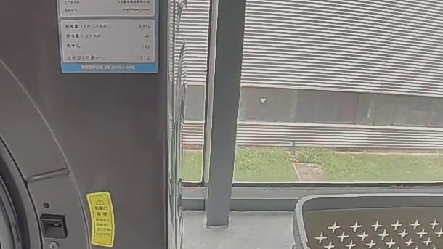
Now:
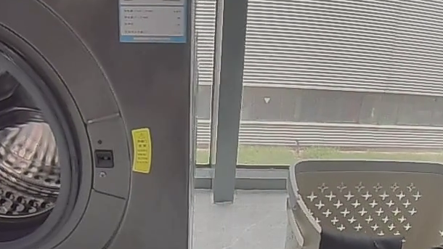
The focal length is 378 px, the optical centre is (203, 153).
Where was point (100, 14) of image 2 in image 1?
[34, 32]
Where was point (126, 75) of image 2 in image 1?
[73, 118]
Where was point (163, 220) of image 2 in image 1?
out of view
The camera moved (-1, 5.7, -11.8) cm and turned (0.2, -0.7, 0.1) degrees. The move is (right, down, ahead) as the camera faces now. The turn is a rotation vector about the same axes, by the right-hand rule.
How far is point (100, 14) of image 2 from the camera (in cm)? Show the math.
Match in image 1: (34, 32)
Lens distortion: too large to triangulate
Estimated depth ~ 35.1 cm
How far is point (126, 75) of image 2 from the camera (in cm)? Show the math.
Match in image 1: (73, 118)
Lens distortion: small
Without the rotation = (73, 118) rotated by (-0.2, 0.7, -0.1) degrees = (78, 120)
Parallax in x = 78 - 126 = -48 px
Pixels from centre = 78 - 203 = -125 px
Depth = (focal length * move right - pixels from centre * move ahead) / parallax = (378 * (-1) - (-125) * (-11.8)) / (-48) = (-378 - 1475) / (-48) = -1853 / (-48) = 38.6 cm
